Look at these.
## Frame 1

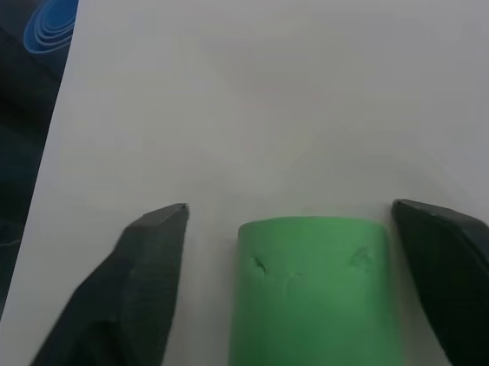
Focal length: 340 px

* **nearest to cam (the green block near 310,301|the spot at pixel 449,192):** The green block near 310,301.
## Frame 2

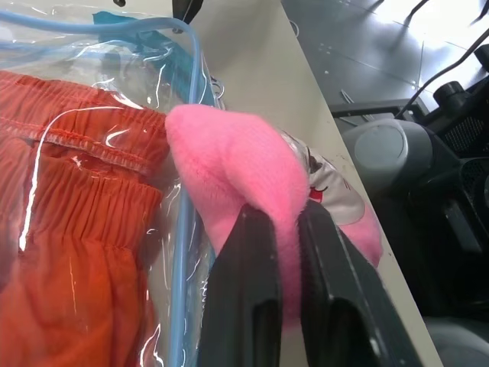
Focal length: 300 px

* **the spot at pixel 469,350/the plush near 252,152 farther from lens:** The spot at pixel 469,350.
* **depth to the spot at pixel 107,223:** 11.9 centimeters.
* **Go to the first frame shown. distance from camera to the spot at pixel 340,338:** 6.9 centimeters.
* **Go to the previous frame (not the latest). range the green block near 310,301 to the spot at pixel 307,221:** 1.9 centimeters.
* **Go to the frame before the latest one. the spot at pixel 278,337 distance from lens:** 7.2 centimeters.
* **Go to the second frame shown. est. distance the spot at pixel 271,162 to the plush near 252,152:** 0.6 centimeters.
